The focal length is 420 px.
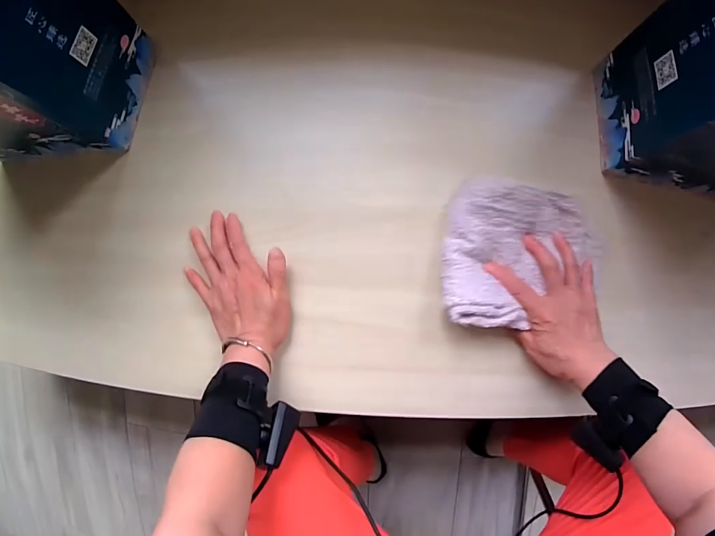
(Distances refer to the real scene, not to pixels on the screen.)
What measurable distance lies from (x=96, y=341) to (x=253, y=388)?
10.40 inches

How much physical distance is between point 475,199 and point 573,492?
0.398m

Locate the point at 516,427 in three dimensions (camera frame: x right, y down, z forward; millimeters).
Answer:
(280, 283, 674)

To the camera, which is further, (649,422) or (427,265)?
(427,265)

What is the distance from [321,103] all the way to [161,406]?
76.5 cm

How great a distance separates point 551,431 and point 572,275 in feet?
1.034

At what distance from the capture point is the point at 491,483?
2.698 ft

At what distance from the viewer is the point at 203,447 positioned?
295 mm

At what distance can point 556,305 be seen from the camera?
0.399 m

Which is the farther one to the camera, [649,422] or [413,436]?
[413,436]

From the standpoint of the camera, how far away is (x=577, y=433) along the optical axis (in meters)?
0.375

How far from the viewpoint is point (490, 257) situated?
17.04 inches

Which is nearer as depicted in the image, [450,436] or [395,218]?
[395,218]

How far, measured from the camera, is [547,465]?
22.38 inches

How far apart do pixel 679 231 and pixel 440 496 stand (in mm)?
741

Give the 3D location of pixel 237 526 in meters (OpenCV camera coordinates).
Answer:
(-0.099, 0.195, 0.271)

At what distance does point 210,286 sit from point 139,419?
2.171 ft

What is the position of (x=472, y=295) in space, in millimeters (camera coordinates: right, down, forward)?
(113, 26, 403)

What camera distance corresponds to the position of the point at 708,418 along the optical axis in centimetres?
78.5

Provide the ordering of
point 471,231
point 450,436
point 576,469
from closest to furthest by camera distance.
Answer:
point 471,231, point 576,469, point 450,436

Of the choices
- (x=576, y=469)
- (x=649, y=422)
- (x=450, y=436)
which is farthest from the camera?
(x=450, y=436)

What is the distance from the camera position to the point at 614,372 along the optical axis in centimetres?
35.5

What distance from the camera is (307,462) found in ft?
1.454
